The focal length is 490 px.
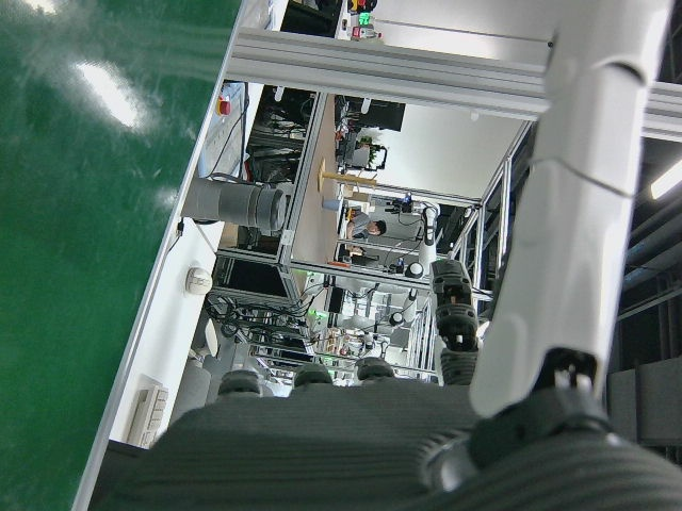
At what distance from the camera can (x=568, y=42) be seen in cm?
12.9

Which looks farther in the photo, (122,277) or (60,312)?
(122,277)

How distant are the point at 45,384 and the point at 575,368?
192 mm

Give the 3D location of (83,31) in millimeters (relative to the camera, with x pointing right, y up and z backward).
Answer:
(-97, 85, -184)

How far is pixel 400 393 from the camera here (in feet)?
0.50

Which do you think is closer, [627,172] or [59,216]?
[627,172]

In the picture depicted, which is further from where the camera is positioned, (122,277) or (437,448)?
(122,277)

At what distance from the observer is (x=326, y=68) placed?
0.59 m

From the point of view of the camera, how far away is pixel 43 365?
19.2 cm

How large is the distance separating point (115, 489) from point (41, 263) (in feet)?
0.35

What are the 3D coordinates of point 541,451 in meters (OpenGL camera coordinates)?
(0.038, -0.037, -0.095)

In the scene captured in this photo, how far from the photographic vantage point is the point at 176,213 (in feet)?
0.98

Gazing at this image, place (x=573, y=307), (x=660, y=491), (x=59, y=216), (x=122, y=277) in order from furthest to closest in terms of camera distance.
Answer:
1. (x=122, y=277)
2. (x=59, y=216)
3. (x=573, y=307)
4. (x=660, y=491)

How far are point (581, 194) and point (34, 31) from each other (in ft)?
0.57

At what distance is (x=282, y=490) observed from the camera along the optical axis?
10.5 centimetres

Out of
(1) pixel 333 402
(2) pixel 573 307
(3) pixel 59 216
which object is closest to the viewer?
(2) pixel 573 307

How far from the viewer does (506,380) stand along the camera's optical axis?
119 mm

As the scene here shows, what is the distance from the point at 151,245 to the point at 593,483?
0.24 meters

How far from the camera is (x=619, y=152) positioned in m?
0.12

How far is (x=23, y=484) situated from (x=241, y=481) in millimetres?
141

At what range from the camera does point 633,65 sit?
121 millimetres

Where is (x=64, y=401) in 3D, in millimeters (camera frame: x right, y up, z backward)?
(-119, -61, -211)

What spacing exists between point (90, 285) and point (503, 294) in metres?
0.17
